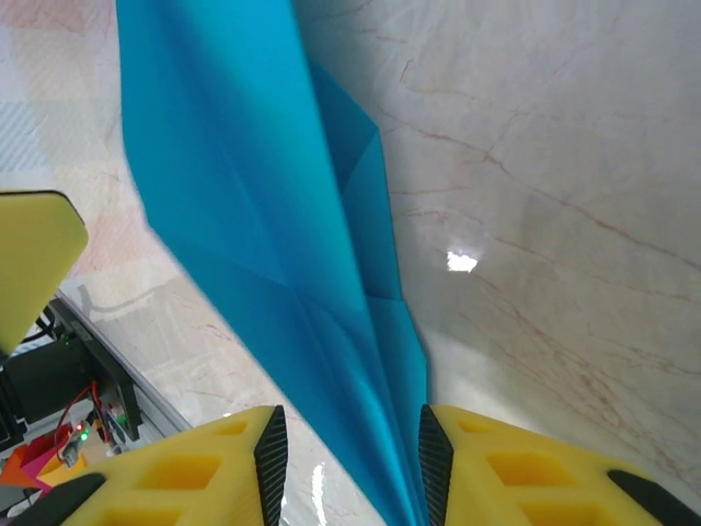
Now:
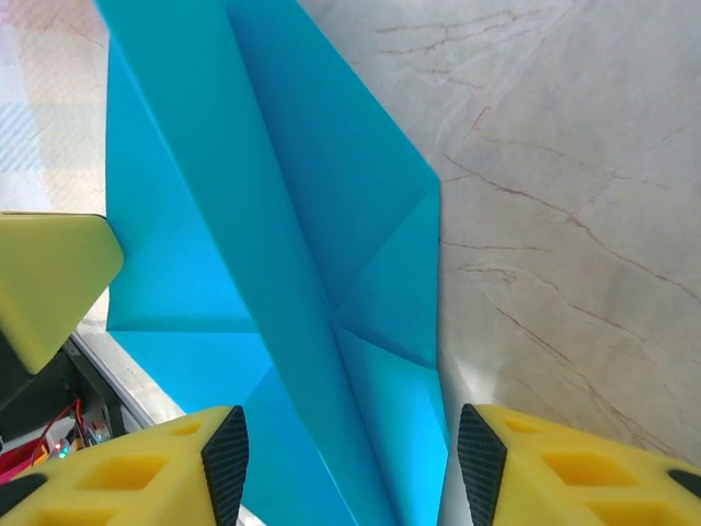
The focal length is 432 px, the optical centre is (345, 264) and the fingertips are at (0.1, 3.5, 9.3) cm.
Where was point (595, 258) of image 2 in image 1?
[509, 191]
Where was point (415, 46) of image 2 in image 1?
[347, 9]
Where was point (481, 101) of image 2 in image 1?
[405, 54]
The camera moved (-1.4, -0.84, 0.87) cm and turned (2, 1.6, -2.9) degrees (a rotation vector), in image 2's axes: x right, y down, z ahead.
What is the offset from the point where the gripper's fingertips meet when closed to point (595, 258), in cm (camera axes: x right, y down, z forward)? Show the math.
Match in image 1: (509, 191)
Lens distortion: small
Corrected for the turn = (509, 191) rotated by (-2, -1.6, 2.9) degrees = (498, 215)
Disparity in x = 498 - 595 = -97 px
Pixels from centre = 498 - 345 = 153 px
Depth = (focal length · move right - pixels from centre · move ahead) / disparity = (432 · (-1.4) - 153 · 0.87) / (-97) = (-604.8 - 133.11) / (-97) = -737.91 / (-97) = 7.6 cm
Right of the camera = (x - centre x) · depth / focal length = (595 - 345) · 7.6 / 432 = 4.4 cm
Down from the camera = (y - centre y) · depth / focal length = (258 - 264) · 7.6 / 432 = -0.1 cm
From the fingertips = (right, down, depth) - fingertips = (4.4, -0.1, 7.6) - (0.1, 3.5, 9.3) = (4.3, -3.6, -1.7) cm
If I closed now, would that point be between the fingertips? no
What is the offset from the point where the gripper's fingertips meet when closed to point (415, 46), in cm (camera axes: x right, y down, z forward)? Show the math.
Match in image 1: (347, 9)
Lens distortion: small
Corrected for the turn = (347, 9) rotated by (-2, -1.6, 2.9) degrees = (347, 29)
Disparity in x = 347 - 415 = -68 px
Pixels from centre = 347 - 345 = 2 px
Depth = (focal length · move right - pixels from centre · move ahead) / disparity = (432 · (-1.4) - 2 · 0.87) / (-68) = (-604.8 - 1.74) / (-68) = -606.54 / (-68) = 8.9 cm
Right of the camera = (x - centre x) · depth / focal length = (415 - 345) · 8.9 / 432 = 1.4 cm
Down from the camera = (y - centre y) · depth / focal length = (46 - 264) · 8.9 / 432 = -4.5 cm
From the fingertips = (right, down, depth) - fingertips = (1.4, -4.5, 8.9) - (0.1, 3.5, 9.3) = (1.3, -8.0, -0.4) cm
If I closed now, would that point be between the fingertips? no
